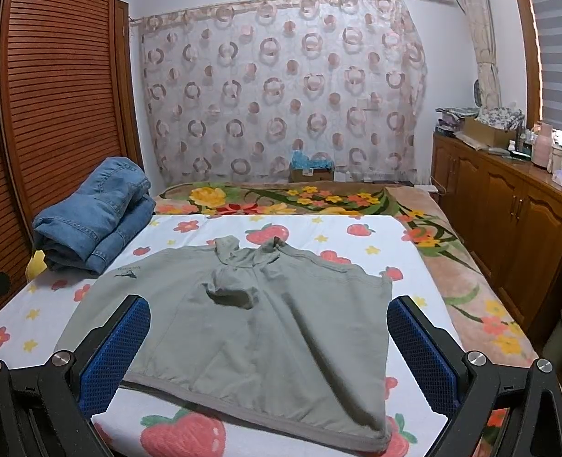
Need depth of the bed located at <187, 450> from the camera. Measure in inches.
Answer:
5.1 in
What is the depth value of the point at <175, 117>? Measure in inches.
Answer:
82.2 in
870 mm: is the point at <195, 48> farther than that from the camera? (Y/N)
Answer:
Y
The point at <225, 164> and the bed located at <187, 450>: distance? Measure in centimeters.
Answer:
220.4 cm
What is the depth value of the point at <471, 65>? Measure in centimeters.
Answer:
159.9 cm
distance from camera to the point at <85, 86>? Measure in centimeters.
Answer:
97.3 cm
